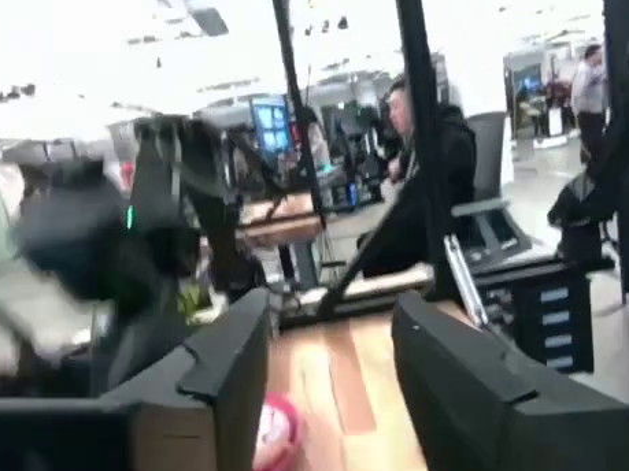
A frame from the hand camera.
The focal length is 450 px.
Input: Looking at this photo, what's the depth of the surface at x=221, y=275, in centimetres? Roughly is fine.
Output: 73 centimetres
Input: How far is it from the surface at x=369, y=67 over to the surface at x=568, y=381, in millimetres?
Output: 4968 millimetres
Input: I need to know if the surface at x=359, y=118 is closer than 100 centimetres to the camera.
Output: no
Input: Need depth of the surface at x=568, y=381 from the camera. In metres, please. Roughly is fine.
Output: 0.07 metres
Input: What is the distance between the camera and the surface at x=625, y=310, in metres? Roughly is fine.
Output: 2.37 metres
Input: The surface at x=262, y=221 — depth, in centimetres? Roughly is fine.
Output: 194 centimetres
